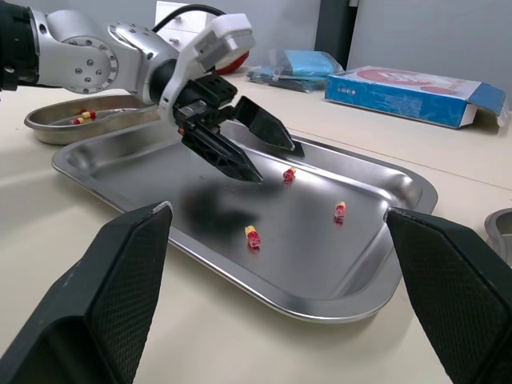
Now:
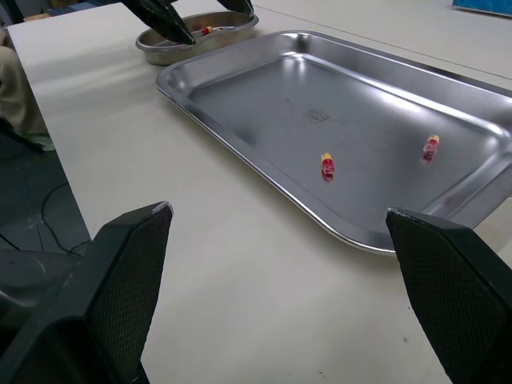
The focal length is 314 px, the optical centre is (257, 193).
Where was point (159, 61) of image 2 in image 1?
[54, 140]
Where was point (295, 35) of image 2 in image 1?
hidden
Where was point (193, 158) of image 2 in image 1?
hidden
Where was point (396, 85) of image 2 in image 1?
[297, 159]
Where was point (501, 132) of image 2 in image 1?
[389, 196]
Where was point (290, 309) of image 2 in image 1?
out of view
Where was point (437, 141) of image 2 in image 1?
[344, 206]
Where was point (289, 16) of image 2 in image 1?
hidden
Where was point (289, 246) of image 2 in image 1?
[227, 330]
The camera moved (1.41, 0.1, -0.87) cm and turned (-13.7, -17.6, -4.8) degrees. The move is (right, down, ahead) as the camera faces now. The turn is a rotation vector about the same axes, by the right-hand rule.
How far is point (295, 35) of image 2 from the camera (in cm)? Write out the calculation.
In image 1: hidden, so can't triangulate
Estimated depth ≈ 38.3 cm
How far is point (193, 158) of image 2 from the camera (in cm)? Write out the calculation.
In image 1: hidden, so can't triangulate
Estimated depth ≈ 25.3 cm
